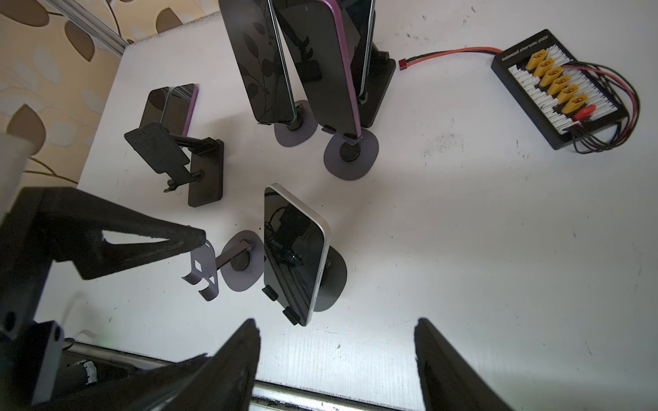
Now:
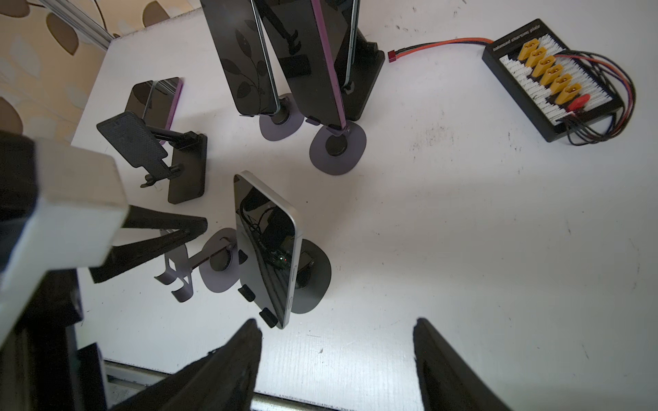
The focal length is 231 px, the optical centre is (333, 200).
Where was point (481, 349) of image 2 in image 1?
[490, 345]
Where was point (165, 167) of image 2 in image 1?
[186, 173]
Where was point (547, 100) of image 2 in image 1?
[554, 109]
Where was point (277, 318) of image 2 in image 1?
[300, 316]
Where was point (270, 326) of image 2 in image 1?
[293, 323]
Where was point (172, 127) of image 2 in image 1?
[189, 133]
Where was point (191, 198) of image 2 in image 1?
[210, 201]
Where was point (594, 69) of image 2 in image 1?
[600, 80]
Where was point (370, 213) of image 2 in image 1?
[383, 217]
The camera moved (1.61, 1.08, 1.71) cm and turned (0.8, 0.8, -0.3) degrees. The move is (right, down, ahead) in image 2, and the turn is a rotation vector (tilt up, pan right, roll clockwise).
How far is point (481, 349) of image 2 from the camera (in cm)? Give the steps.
Match in image 1: (490, 345)
Lens distortion: small, but non-square pixels can throw off triangulation
Depth by eye ≈ 22.7 cm
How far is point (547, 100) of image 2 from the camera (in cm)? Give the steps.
Match in image 1: (554, 109)
Lens distortion: small
With the camera's turn undone = (554, 109) rotated by (-0.8, -0.8, 0.3) degrees = (547, 115)
Shift in y = 115 - 100 = 15 px
Pixels from centre = 115 - 200 = -85 px
Depth = (focal length × move down - pixels from centre × move ahead) / shift = (231 × 1.08 - (-85) × 1.71) / 15 = (249.48 - (-145.35)) / 15 = 394.83 / 15 = 26.3 cm
